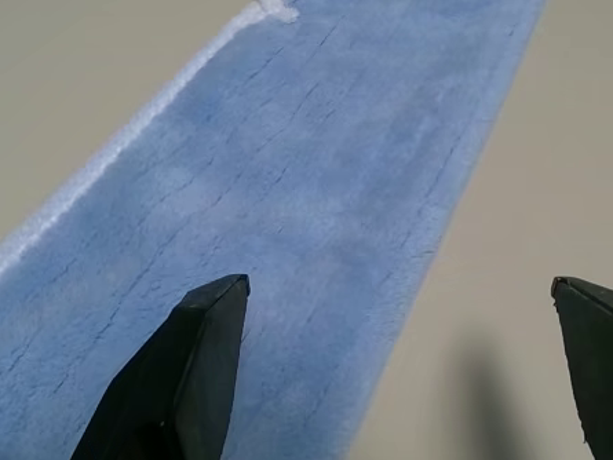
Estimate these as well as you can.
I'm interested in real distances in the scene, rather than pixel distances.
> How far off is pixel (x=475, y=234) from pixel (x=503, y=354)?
about 1.8 in
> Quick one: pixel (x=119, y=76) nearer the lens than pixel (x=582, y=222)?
no
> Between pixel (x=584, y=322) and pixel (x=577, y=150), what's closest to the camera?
pixel (x=584, y=322)
